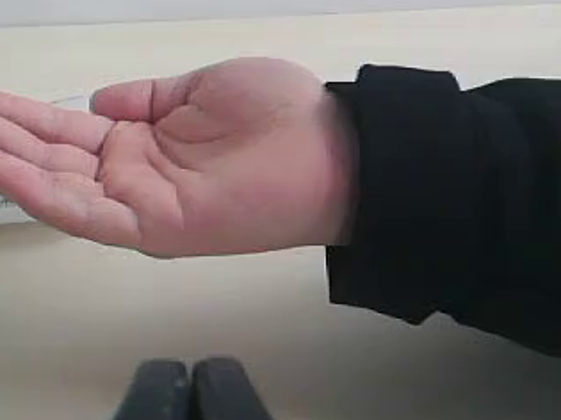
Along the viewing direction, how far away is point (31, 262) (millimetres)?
I'd estimate 428 millimetres.
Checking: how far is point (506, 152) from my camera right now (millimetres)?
It's about 288 millimetres away.
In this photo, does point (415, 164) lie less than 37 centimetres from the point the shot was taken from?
yes
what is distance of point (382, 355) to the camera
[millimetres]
Close to 390 millimetres.
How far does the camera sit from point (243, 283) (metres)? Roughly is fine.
It's roughly 0.42 metres from the lens.
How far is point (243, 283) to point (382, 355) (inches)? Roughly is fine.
Roughly 3 inches in a straight line.
